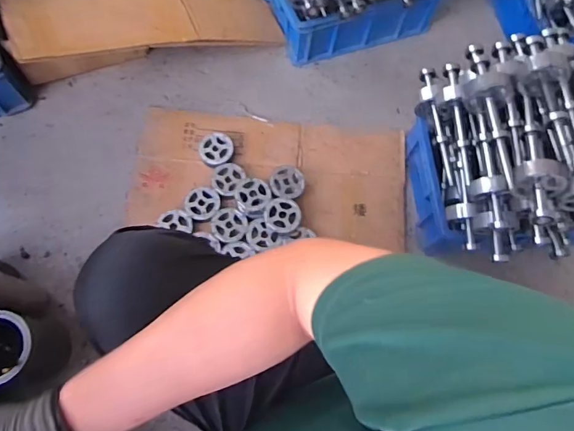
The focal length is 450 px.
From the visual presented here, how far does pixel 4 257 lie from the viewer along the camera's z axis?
0.92 metres

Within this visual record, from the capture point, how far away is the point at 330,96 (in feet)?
3.75

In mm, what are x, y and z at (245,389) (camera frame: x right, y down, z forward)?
(-44, 183, 471)

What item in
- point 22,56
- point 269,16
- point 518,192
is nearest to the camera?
point 518,192

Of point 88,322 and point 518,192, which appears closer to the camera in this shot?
point 88,322

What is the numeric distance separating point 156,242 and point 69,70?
78.7 cm

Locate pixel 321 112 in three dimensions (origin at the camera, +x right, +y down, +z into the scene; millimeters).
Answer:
(87, -262, 1134)

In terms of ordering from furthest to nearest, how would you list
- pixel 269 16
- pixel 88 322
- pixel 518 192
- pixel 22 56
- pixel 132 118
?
pixel 269 16
pixel 132 118
pixel 22 56
pixel 518 192
pixel 88 322

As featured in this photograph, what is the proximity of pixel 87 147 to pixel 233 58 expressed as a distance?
0.42 meters

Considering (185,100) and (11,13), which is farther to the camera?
(185,100)

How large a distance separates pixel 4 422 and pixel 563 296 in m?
1.08

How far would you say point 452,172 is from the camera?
0.88 metres

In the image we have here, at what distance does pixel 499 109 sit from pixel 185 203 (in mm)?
640

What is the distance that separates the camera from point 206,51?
115.4 cm

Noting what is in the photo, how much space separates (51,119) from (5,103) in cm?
9.7

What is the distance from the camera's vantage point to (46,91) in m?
1.06

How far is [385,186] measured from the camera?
1038mm

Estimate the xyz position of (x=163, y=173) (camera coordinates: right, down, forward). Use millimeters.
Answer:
(-279, -95, 1006)

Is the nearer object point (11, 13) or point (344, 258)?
point (344, 258)

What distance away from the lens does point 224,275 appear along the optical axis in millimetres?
406

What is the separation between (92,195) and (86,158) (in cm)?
9.1

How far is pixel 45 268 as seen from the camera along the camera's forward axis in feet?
3.02

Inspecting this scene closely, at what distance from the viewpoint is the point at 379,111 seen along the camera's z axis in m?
1.14
